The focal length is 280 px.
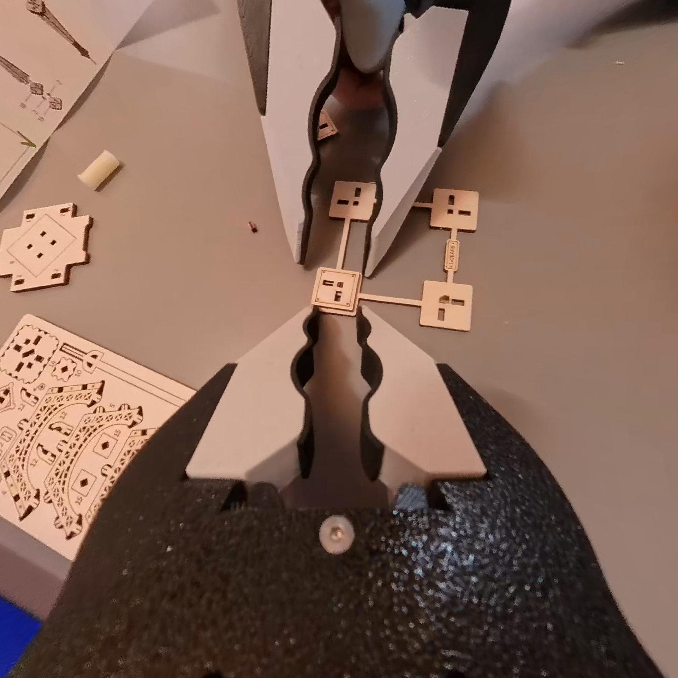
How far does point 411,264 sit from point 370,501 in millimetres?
123

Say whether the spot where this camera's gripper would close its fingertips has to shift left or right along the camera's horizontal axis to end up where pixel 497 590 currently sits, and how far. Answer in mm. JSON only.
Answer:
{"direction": "right", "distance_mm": 24}

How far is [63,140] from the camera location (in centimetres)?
20.3

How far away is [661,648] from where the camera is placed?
0.111 meters

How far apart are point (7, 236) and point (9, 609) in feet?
0.670

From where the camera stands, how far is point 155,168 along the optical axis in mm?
190

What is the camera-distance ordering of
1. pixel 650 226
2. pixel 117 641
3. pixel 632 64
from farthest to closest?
pixel 632 64 → pixel 650 226 → pixel 117 641

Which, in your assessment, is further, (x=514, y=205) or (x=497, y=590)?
(x=514, y=205)

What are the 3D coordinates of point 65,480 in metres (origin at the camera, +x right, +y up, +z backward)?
(-0.137, -0.071, -0.142)

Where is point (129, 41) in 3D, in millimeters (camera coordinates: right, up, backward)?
(-164, 234, -223)

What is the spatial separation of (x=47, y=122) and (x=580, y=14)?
37.7 cm

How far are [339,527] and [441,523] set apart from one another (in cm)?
1.9

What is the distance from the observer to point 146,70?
0.214 metres

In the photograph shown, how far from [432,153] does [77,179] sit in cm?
23.0

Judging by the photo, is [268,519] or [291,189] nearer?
[268,519]

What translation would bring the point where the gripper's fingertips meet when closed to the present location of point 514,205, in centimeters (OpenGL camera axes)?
(10.1, 6.2, -1.1)

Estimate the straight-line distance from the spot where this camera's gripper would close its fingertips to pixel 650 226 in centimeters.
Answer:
17.6

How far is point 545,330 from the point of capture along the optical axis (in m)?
0.145

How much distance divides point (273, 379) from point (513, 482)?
0.067m

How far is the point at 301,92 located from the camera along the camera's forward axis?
11.5cm

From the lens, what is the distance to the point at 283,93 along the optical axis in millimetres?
115

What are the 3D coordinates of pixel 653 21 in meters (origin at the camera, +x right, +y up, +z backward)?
(0.209, 0.211, -0.189)

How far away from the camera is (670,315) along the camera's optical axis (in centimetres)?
14.2

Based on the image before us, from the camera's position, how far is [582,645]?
1.53 inches

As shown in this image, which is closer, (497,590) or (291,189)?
(497,590)

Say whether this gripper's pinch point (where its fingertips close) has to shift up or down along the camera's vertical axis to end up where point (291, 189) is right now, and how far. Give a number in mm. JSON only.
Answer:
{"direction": "up", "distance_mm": 55}

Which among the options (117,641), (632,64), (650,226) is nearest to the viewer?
(117,641)
